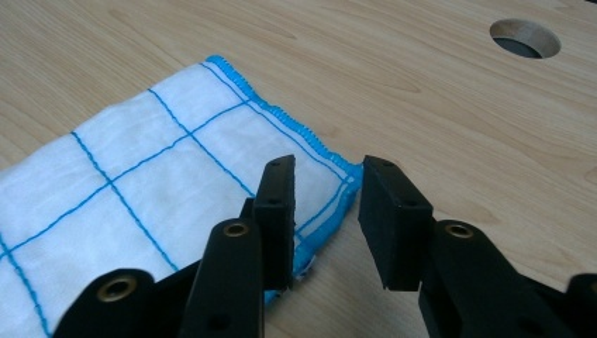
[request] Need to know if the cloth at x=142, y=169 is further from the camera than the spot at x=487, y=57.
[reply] nope
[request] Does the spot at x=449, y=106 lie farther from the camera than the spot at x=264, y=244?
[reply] yep
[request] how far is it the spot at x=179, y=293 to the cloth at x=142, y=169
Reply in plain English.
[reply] 11.8 cm
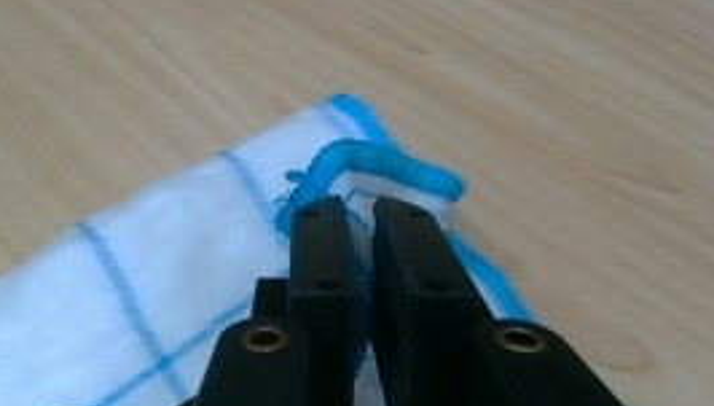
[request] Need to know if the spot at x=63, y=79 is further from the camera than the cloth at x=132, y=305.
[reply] yep
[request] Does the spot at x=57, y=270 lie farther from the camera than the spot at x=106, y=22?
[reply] nope
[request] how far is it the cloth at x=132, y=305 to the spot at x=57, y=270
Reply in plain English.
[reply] 2.6 cm
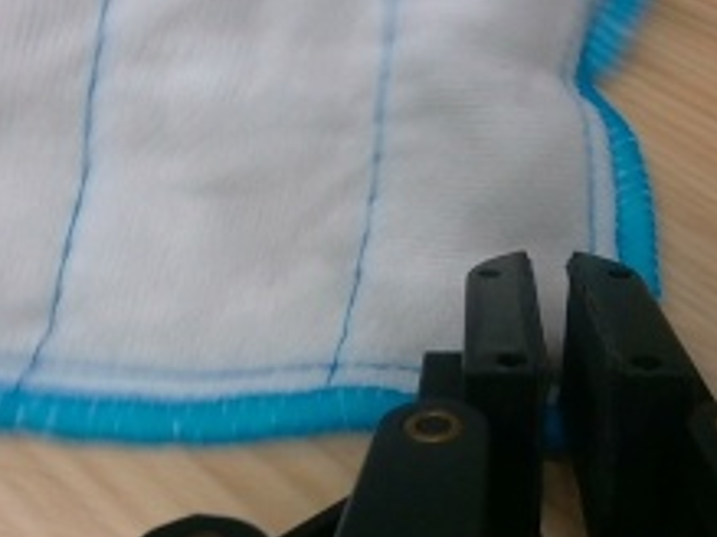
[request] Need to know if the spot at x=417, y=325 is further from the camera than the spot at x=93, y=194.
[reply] nope
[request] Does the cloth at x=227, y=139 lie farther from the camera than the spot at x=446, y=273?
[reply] yep
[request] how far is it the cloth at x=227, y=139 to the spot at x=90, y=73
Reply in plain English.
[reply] 3.3 cm
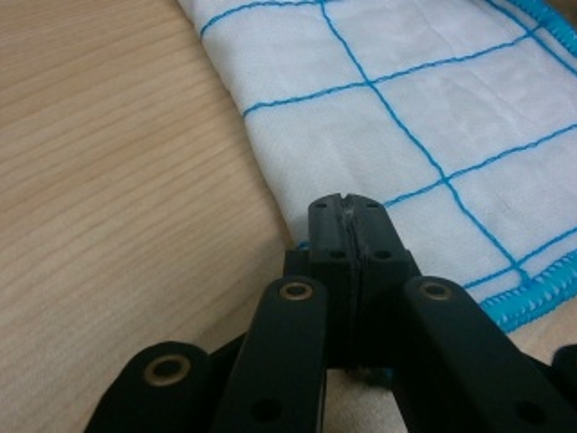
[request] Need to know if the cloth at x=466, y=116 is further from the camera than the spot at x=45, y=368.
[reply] yep
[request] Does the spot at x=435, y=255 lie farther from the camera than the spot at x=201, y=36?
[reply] nope
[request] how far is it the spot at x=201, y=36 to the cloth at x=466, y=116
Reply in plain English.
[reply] 10.7 cm
